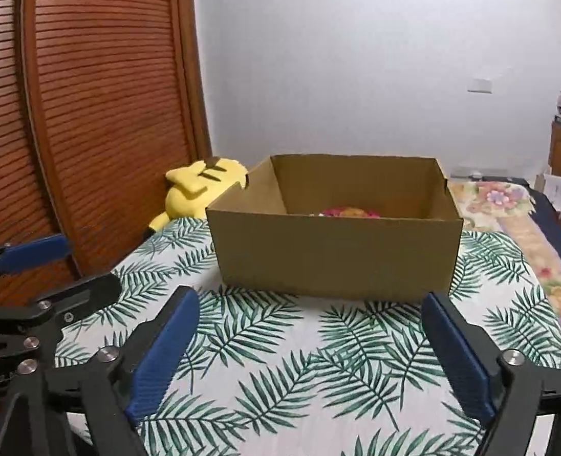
* **depth to the cardboard box near column 334, row 254:** 36.0cm
* **pixel column 215, row 114 camera range:** 228.9cm
* **nearer of pixel column 205, row 233 and pixel column 475, row 95:** pixel column 205, row 233
* **pixel column 107, row 137 depth:** 87.3cm
* **distance between pixel column 503, row 371 and the cardboard box near column 334, row 254:** 29.8cm
* **closest between pixel column 487, row 103 and pixel column 503, row 371:** pixel column 503, row 371
* **camera-to-pixel column 484, row 300 distance:** 34.2cm
